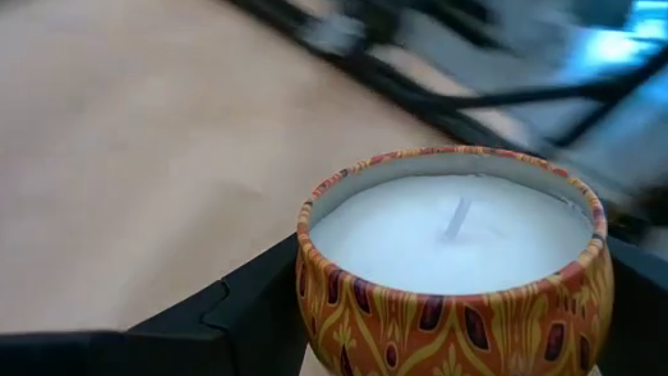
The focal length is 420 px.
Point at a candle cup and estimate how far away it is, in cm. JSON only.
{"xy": [511, 339], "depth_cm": 5.9}
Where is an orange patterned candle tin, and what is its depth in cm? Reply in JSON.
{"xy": [423, 310], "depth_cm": 5.8}
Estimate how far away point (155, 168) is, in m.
0.430
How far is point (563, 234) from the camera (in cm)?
8.2
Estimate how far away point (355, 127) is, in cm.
61.8
